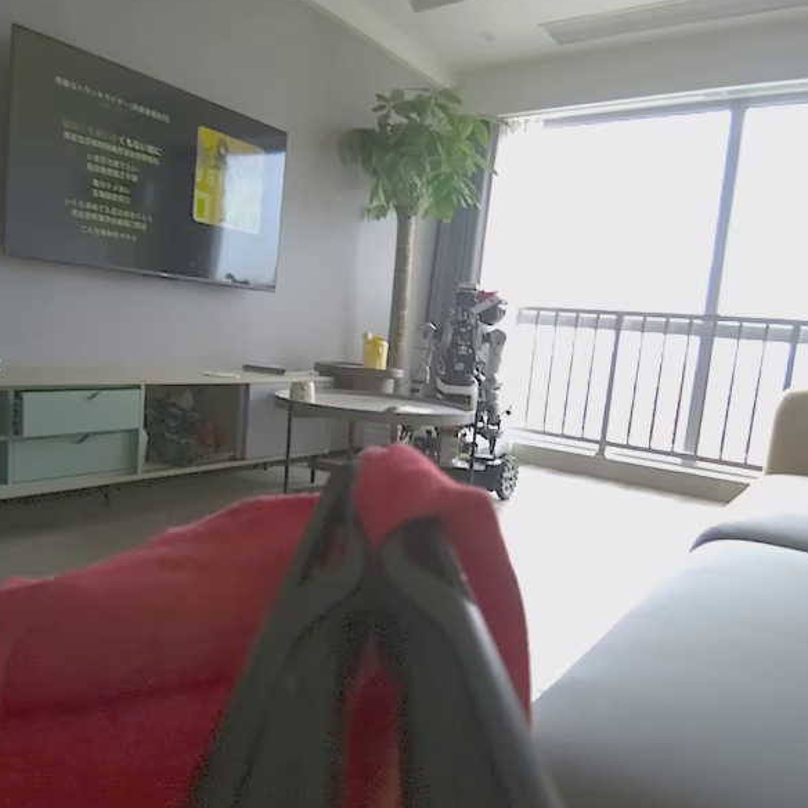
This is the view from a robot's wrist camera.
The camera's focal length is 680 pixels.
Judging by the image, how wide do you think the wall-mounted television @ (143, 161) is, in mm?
I'd put it at 738 mm.
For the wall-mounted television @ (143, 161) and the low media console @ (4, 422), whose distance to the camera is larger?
The wall-mounted television is deeper.
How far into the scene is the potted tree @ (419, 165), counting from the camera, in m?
3.508 m.
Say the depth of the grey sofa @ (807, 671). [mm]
It's 827 mm away.
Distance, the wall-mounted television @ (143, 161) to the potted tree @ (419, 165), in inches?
Roughly 58.6 in.
